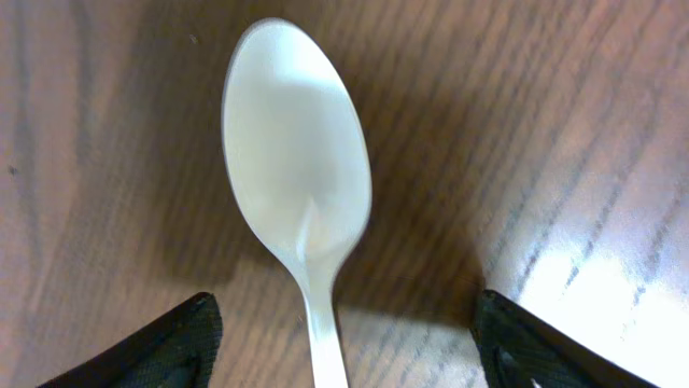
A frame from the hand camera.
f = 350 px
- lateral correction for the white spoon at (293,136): left
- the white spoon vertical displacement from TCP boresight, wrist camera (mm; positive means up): 46
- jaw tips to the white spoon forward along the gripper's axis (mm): 20
